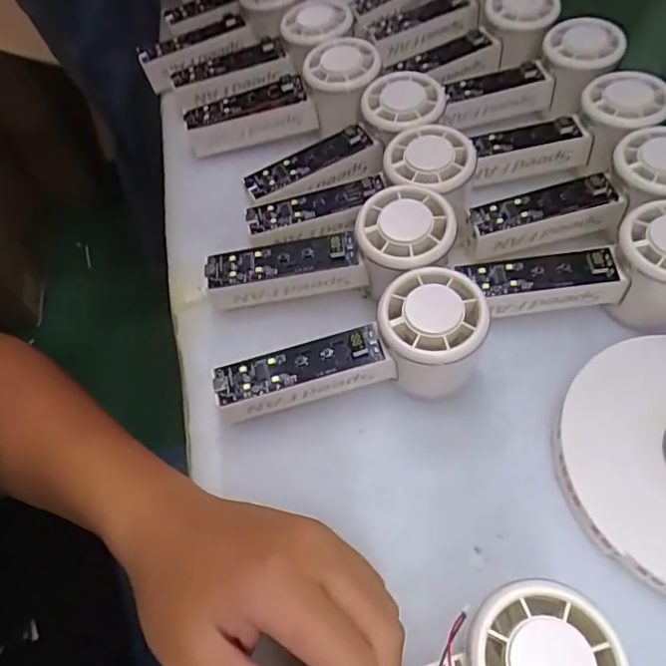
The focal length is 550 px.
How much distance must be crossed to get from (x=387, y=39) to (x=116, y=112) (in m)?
0.383

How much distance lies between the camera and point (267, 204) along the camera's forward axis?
36.7 cm

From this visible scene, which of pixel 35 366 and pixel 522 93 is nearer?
pixel 35 366

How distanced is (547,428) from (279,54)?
0.346 m

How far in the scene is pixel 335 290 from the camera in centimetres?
34.7

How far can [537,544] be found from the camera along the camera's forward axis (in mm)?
282

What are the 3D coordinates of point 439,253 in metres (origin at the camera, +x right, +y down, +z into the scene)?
(0.059, -0.044, 0.309)

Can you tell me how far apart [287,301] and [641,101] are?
0.909 feet

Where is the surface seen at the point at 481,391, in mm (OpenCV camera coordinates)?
(88, 35, 331)

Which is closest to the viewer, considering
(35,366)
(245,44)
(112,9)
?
(35,366)

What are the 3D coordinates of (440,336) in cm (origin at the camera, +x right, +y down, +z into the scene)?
(5.4, 0.2, 28.1)

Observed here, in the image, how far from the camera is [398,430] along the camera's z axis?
0.313 meters

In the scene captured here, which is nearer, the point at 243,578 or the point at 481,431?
the point at 243,578

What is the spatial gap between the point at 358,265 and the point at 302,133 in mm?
158

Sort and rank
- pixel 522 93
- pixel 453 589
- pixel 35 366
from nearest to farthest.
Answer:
1. pixel 453 589
2. pixel 35 366
3. pixel 522 93

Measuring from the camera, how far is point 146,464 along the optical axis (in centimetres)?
29.3

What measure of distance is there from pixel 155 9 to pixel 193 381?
0.451 m

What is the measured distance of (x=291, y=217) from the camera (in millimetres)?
359

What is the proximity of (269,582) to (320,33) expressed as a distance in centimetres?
39.3

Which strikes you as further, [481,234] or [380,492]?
[481,234]

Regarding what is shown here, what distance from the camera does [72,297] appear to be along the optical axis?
1347 mm

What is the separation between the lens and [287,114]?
1.380 feet

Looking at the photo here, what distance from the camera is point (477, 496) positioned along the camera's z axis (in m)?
0.297
